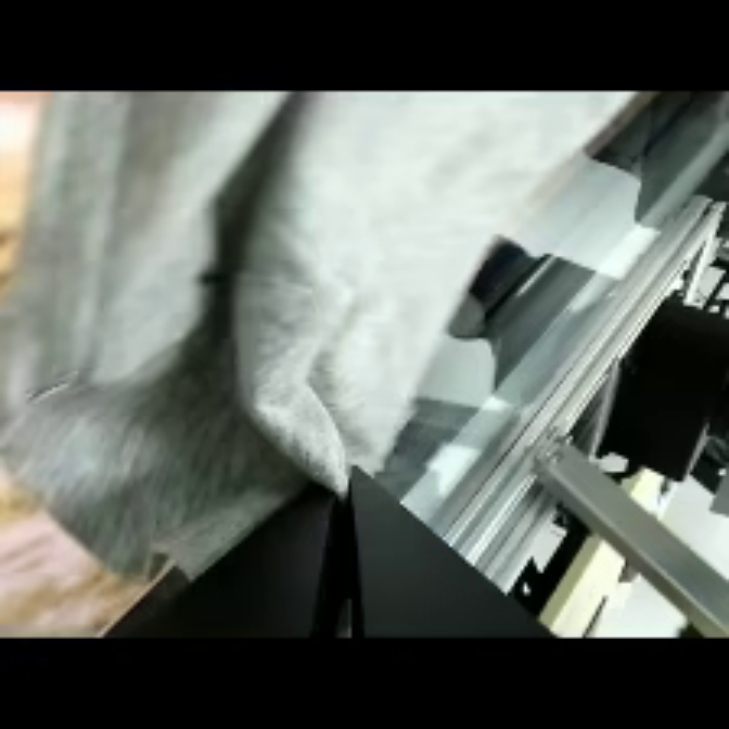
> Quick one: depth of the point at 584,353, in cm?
Around 55.4 centimetres
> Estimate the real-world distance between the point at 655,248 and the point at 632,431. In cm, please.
Around 14.7 centimetres
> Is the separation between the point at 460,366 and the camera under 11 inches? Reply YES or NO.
NO
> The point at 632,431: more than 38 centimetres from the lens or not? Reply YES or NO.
YES
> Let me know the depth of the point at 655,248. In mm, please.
Around 613 millimetres
